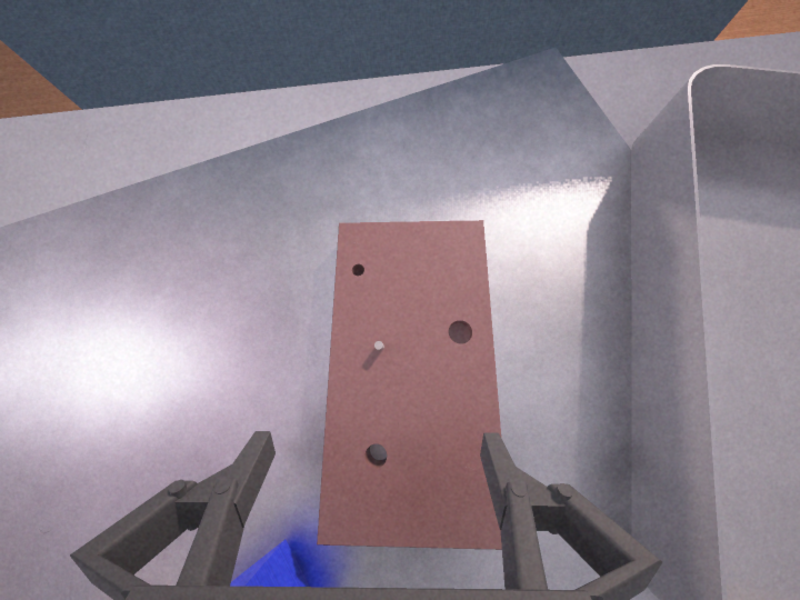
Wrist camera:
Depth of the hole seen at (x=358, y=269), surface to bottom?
0.5 inches
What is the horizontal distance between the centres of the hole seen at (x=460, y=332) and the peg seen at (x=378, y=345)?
1.9 inches
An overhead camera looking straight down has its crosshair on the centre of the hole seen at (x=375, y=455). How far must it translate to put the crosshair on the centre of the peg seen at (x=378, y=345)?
2.2 inches
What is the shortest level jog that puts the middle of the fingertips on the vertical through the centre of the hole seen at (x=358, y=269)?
3.7 inches
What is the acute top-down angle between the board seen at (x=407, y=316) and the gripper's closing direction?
90°
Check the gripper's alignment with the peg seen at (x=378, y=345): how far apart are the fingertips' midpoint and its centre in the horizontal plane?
1.8 inches
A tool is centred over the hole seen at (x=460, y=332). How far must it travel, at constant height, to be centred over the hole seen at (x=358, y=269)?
2.9 inches
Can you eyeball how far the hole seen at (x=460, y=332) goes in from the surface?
0.3 inches
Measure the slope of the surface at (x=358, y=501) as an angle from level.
0°
